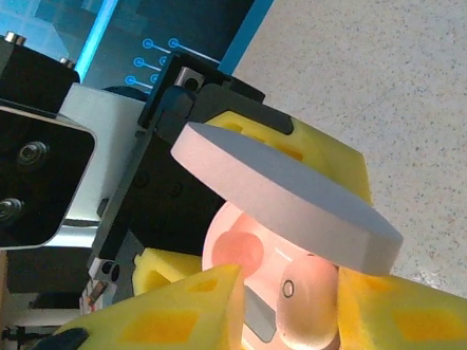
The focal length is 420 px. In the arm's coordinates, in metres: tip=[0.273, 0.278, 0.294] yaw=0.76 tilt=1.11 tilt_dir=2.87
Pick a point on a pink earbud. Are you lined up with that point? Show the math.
Pink earbud: at (309, 308)
Going straight down, the gripper lands at: (301, 285)
Gap right in the image ≈ 0.002 m
Gap up in the image ≈ -0.005 m
Image right, in the arm's axes = (cos(yaw), sin(yaw)) = (cos(0.76), sin(0.76)) = (0.725, 0.689)
Image up, in the arm's axes = (-sin(yaw), cos(yaw)) = (-0.689, 0.725)
Move = gap right × image right + gap up × image up = 0.002 × (0.725, 0.689) + (-0.005) × (-0.689, 0.725) = (0.005, -0.002) m
Target = tip + move = (0.273, 0.278) + (0.005, -0.002) = (0.278, 0.276) m
Distance to move = √(0.005² + (-0.002)²) = 0.005 m
Lined up (within 0.02 m)? 0.005 < 0.02, so yes
